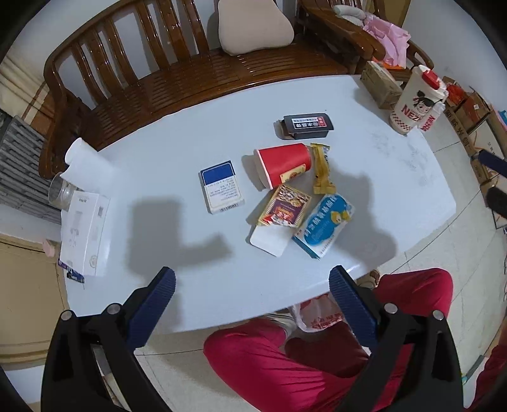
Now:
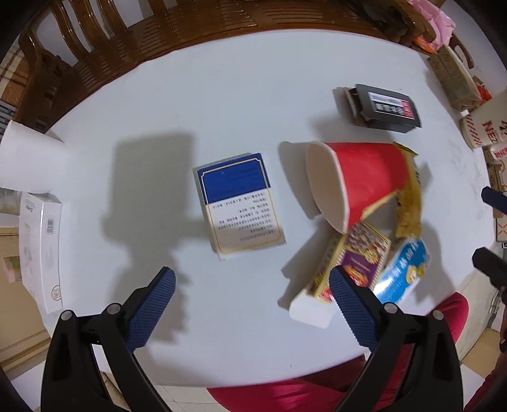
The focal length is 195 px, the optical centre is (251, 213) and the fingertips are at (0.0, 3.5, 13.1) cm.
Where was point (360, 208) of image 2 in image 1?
[277, 176]
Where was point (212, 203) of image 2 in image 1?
[207, 184]
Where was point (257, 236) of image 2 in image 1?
[229, 197]
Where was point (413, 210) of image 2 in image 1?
[324, 177]
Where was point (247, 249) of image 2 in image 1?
[224, 205]
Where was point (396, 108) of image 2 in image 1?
[312, 123]
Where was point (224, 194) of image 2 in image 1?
[213, 180]
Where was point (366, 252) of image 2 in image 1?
[291, 201]
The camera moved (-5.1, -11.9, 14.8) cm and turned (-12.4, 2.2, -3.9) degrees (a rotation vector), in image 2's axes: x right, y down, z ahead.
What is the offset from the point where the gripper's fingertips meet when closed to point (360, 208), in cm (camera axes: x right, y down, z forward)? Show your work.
Same point in image 1: (277, 176)
Lens distortion: too large to triangulate
Depth by eye ≈ 13.6 cm
Right of the camera ≈ 8.6 cm
Down from the camera ≈ -0.4 cm
From the fingertips = (right, down, depth) - fingertips = (8.6, -0.4, 13.6) - (0.0, 3.5, 13.1) = (8.6, -3.9, 0.5) cm
Would closing now pinch that exact spot? no
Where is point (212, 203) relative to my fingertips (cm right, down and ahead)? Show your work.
Same point in image 1: (207, 184)
Lens distortion: small
Without the rotation = (207, 184) rotated by (12.4, -2.2, 3.9) degrees = (200, 135)
Parallax in y = 135 - 203 = -68 px
Pixels from centre = 135 - 213 = -78 px
Depth = (focal length · move down - pixels from centre · move ahead) / parallax = (195 · (-11.9) - (-78) · 14.8) / (-68) = (-2320.5 - (-1154.4)) / (-68) = -1166.1 / (-68) = 17.1 cm
Right of the camera = (x - centre x) · depth / focal length = (212 - 251) · 17.1 / 195 = -3.4 cm
Down from the camera = (y - centre y) · depth / focal length = (203 - 213) · 17.1 / 195 = -0.9 cm
From the fingertips = (right, down, depth) - fingertips = (-3.4, -0.9, 17.1) - (0.0, 3.5, 13.1) = (-3.4, -4.4, 4.0) cm
Would closing now pinch that exact spot? no
